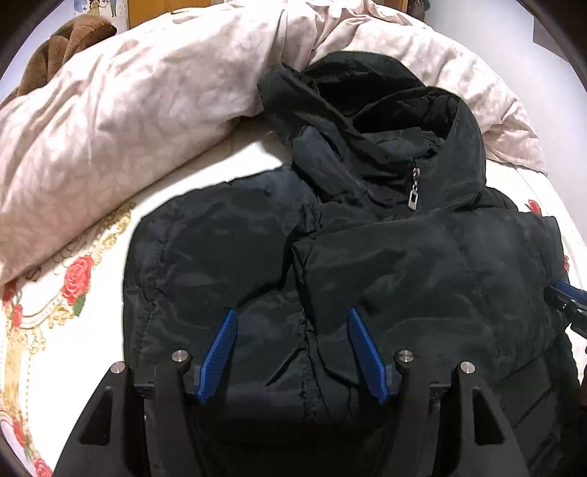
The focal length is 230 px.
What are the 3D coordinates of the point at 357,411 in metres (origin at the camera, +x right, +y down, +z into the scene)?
(0.032, 0.076, 0.084)

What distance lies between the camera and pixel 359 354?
0.292 feet

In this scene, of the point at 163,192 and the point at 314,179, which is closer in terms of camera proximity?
the point at 314,179

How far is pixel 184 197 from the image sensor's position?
0.145 m

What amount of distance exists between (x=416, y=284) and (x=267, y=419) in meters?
0.102

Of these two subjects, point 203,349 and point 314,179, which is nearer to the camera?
point 203,349

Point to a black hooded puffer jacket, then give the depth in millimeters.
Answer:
(404, 264), 111 millimeters

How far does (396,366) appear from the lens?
6.7 cm

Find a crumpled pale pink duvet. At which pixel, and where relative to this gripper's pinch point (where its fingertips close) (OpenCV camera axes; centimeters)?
[128,110], offset (-16.6, -18.0, 2.2)

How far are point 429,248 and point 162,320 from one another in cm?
15.7

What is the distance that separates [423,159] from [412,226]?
0.134m

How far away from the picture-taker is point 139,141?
183 millimetres

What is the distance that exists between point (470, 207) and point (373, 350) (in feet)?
0.693

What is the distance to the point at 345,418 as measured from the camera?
8.4cm

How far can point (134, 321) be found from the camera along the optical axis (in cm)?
10.7

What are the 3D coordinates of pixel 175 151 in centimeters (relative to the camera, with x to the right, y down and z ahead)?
(-13.9, -12.3, 23.0)

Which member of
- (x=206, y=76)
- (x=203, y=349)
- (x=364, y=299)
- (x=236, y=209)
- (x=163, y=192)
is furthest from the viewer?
(x=163, y=192)

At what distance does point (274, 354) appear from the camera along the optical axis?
0.104 m

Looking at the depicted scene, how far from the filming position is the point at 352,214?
0.147 meters
